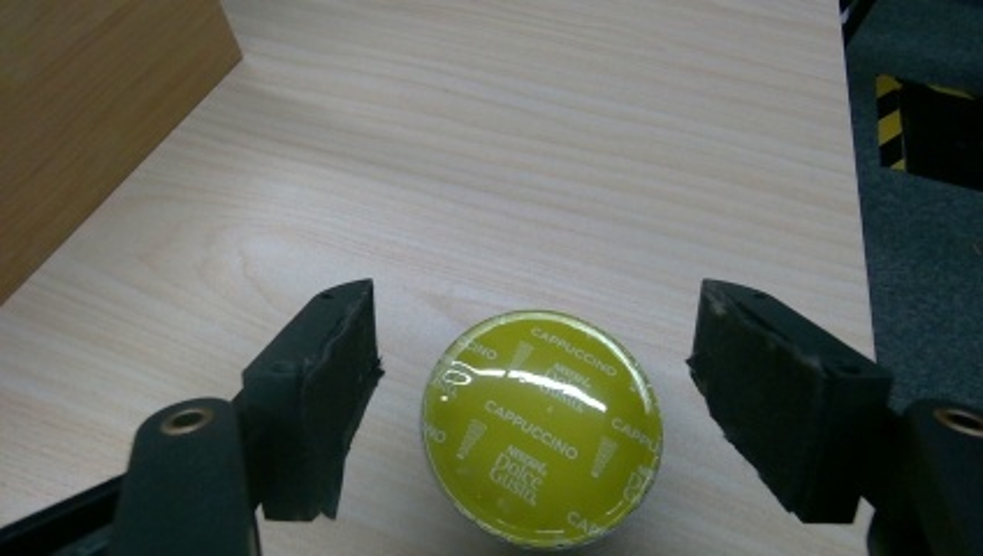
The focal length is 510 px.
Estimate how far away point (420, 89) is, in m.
0.23
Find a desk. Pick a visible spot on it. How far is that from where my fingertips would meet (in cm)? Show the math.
Where the fingertips would meet: at (530, 307), depth ≈ 11.2 cm
Desk: at (557, 151), depth ≈ 20.7 cm
Forward = object depth - fingertip depth = 20.7 - 11.2 = 9.5 cm
Right of the fingertips ≈ 1.9 cm
Down from the fingertips ≈ -5.8 cm
Distance = √(forward² + right² + down²) = √(9.5² + 1.9² + (-5.8)²) = 11.3 cm
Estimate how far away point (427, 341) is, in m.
0.16
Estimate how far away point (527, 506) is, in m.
0.10
